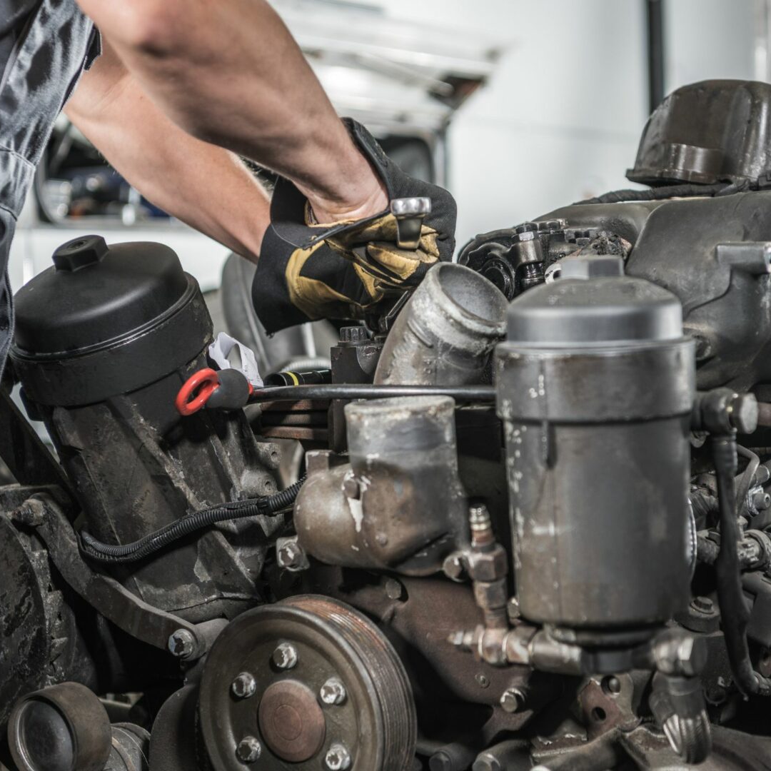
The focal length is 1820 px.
How wide should I open the fingers to get around the oil cooler housing located at (598, 452)? Report lengths in mm. Leave out the unit.
100
Does a 71mm opening suffice to grasp the work glove located at (350, 250) across its width? Answer yes or no.
No.
The turbo pipe located at (445, 331) width? Report lengths in mm. Leave out the unit.
95
